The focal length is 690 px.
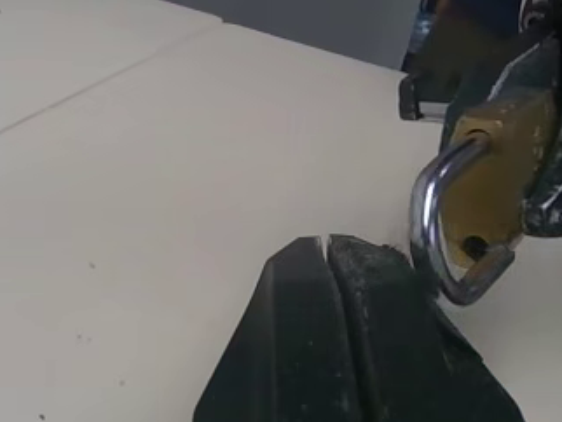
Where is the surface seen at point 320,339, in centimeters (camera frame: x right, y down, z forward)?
(0.4, 1.3, 7.0)

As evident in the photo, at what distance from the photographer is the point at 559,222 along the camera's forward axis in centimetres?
11.4

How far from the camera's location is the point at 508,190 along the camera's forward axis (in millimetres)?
116

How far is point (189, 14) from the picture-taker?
684mm

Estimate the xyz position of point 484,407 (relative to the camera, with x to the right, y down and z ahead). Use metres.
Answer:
(0.019, 0.018, 0.065)

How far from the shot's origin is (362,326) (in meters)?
0.071

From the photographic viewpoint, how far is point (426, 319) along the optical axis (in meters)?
0.073

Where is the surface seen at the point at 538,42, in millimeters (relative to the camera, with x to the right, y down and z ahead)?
(60, -39, 159)

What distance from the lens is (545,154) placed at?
12.0cm

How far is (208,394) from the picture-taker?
0.067 meters

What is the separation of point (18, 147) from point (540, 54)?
1.029 feet

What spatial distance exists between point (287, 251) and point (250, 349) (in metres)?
0.020

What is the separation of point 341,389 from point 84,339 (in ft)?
0.732

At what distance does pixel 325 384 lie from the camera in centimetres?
6.5

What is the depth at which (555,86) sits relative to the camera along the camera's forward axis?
152 mm

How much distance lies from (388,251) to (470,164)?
0.102 ft
